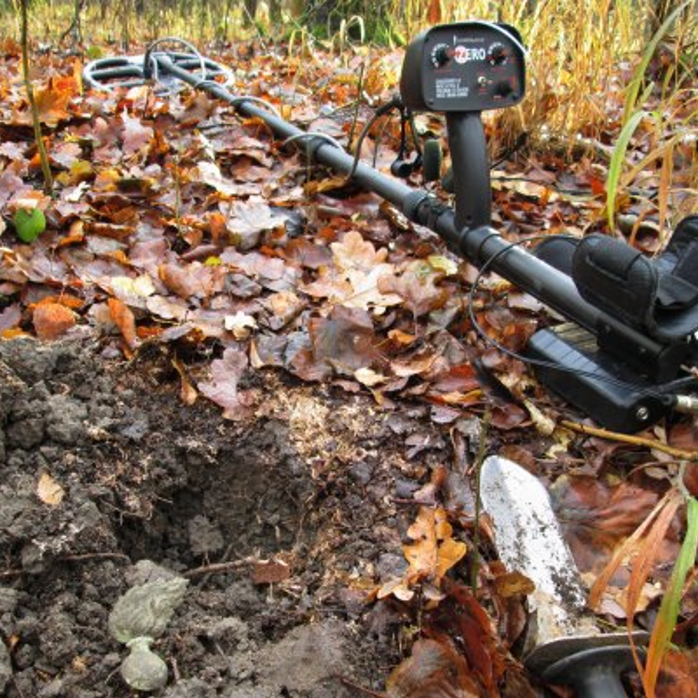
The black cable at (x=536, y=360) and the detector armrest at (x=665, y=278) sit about 18.1 cm from each other.
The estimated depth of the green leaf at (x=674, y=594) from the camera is 73.9 cm.
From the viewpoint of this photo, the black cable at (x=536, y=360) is 110.9 cm away.
